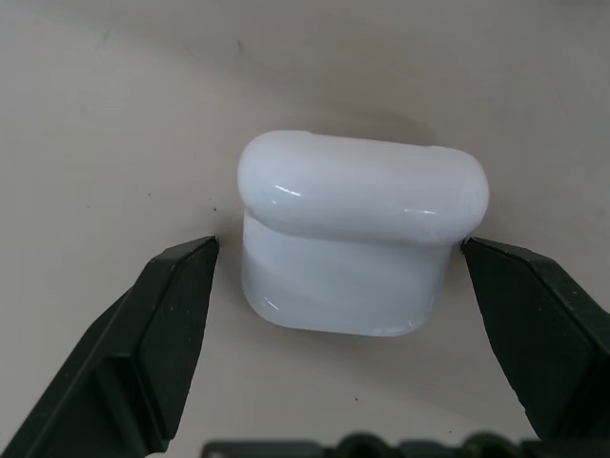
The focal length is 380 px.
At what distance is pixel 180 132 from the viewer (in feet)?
0.31

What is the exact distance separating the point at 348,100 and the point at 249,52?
26mm

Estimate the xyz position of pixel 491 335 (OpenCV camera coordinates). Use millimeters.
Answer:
(42, 24, 85)

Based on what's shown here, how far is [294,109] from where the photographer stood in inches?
3.61

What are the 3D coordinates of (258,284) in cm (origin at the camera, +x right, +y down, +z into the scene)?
(-1.1, 1.3, 9.1)

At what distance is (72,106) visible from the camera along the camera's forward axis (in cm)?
9.4

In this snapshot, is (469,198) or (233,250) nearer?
(469,198)

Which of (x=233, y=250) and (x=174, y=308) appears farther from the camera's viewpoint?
(x=233, y=250)

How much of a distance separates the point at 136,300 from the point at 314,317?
0.04 metres

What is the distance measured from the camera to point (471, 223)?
0.248ft

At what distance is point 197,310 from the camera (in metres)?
0.08

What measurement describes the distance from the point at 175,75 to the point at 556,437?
0.11 m

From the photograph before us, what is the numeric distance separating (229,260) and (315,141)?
43mm

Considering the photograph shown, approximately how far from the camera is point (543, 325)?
6.8 centimetres

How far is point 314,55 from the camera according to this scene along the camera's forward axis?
89 millimetres

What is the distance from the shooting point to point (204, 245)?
92 mm

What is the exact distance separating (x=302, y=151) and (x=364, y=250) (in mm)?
26

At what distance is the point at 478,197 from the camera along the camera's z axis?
2.91 inches

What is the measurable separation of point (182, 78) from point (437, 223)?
68 mm

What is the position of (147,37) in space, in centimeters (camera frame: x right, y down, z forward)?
(-3.8, -4.6, 8.9)
